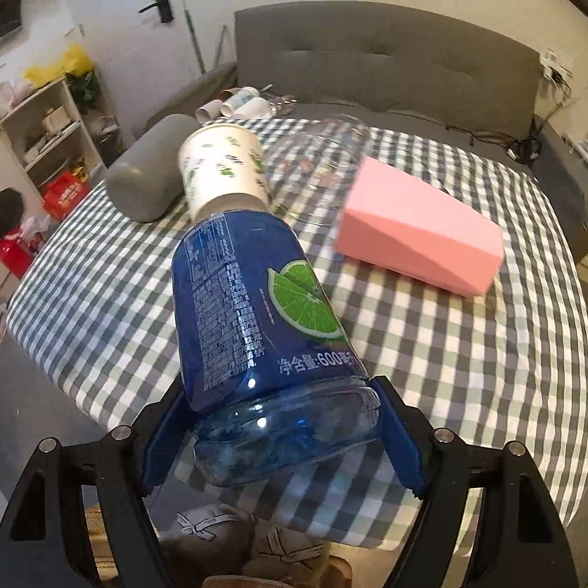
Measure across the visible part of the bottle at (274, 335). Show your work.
True span ≈ 5.9 cm
Endpoints: (181, 365), (335, 316)
Apparent span = √((335 - 181)² + (365 - 316)²) = 162 px
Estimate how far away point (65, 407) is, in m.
0.68
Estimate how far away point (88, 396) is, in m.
0.15
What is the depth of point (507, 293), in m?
0.16
